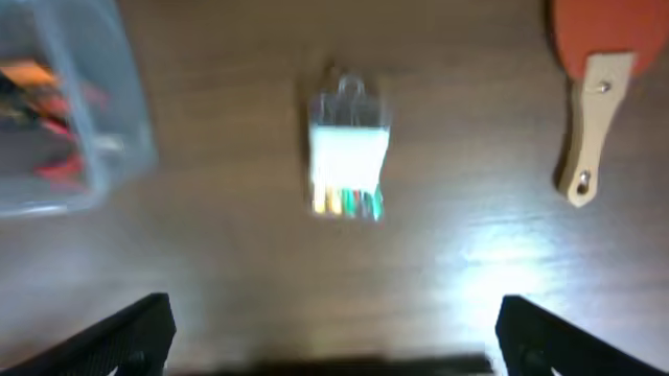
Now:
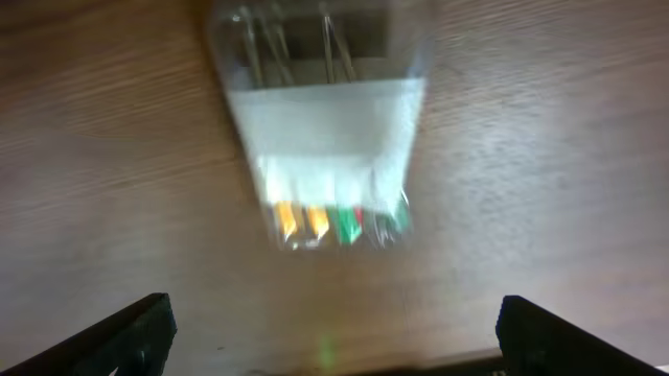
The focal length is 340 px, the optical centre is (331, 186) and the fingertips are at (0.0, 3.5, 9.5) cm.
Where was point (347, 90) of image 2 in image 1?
[356, 130]
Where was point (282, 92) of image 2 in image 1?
[331, 128]
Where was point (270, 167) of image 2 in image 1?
[319, 162]
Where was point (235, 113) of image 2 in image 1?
[310, 133]
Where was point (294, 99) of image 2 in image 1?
[335, 131]
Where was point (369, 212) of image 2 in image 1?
[360, 192]
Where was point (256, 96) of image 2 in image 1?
[320, 128]
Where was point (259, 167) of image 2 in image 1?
[314, 162]
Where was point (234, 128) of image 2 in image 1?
[307, 140]
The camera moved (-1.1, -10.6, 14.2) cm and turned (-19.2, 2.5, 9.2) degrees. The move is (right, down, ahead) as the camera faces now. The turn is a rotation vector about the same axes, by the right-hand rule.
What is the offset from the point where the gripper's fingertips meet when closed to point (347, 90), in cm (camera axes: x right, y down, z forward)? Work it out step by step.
Same point in image 1: (356, 130)
Lens distortion: small
Corrected for the turn = (356, 130) rotated by (19.2, -2.5, -9.2) degrees = (323, -1)
Shift in y = -1 - 90 = -91 px
Pixels from centre = -1 - 186 = -187 px
Depth = (focal length * move down - pixels from centre * move ahead) / shift = (340 * (-10.6) - (-187) * 14.2) / (-91) = (-3604 - (-2655.4)) / (-91) = -948.6 / (-91) = 10.4 cm
Right of the camera = (x - centre x) * depth / focal length = (347 - 331) * 10.4 / 340 = 0.5 cm
Down from the camera = (y - centre y) * depth / focal length = (90 - 186) * 10.4 / 340 = -2.9 cm
Offset = (right, down, depth) - fingertips = (0.5, -2.9, 10.4) - (0.0, 3.5, 9.5) = (0.5, -6.4, 0.9) cm
Between the fingers? no
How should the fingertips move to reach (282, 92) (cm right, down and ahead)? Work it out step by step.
Same point in image 1: (331, 128)
Lens distortion: small
Corrected for the turn = (331, 128) rotated by (19.2, -2.5, -9.2) degrees = (295, 1)
Shift in y = 1 - 92 = -91 px
Pixels from centre = 1 - 186 = -185 px
Depth = (focal length * move down - pixels from centre * move ahead) / shift = (340 * (-10.6) - (-185) * 14.2) / (-91) = (-3604 - (-2627)) / (-91) = -977 / (-91) = 10.7 cm
Right of the camera = (x - centre x) * depth / focal length = (282 - 331) * 10.7 / 340 = -1.5 cm
Down from the camera = (y - centre y) * depth / focal length = (92 - 186) * 10.7 / 340 = -3.0 cm
Offset = (right, down, depth) - fingertips = (-1.5, -3.0, 10.7) - (0.0, 3.5, 9.5) = (-1.5, -6.5, 1.2) cm
Between the fingers? no
